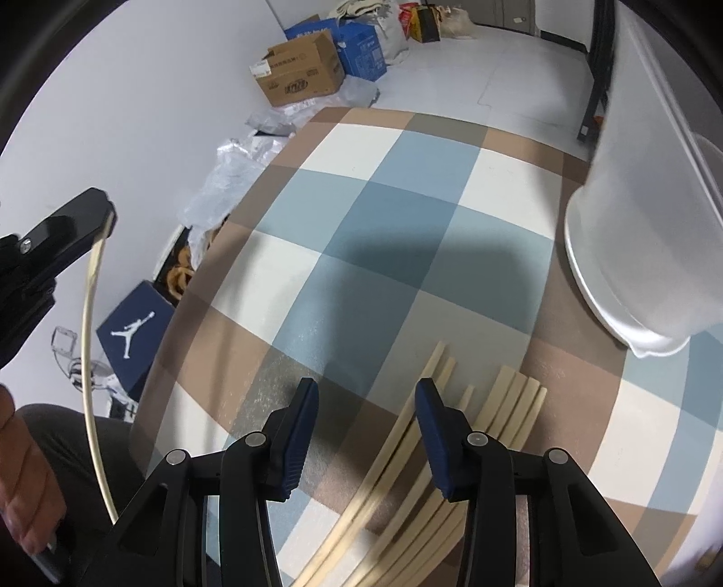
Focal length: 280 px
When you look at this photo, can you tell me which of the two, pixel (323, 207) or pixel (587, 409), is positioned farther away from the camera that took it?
Pixel (323, 207) is deeper.
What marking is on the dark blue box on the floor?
It has a white logo of a leaping figure.
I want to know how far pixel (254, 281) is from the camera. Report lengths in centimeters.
Around 17.1 cm.
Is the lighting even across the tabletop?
No, a soft dark shadow falls across the middle of it.
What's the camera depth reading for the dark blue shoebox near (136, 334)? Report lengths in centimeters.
55.7 cm, roughly.
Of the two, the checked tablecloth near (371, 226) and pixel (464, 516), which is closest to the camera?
Going with pixel (464, 516).
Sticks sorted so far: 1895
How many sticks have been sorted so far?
1895 sticks
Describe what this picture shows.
A black gripper is held over a table with a checked cover, where several thin pale wooden sticks lie near a translucent white plastic container, with boxes and plastic bags on the floor beyond.
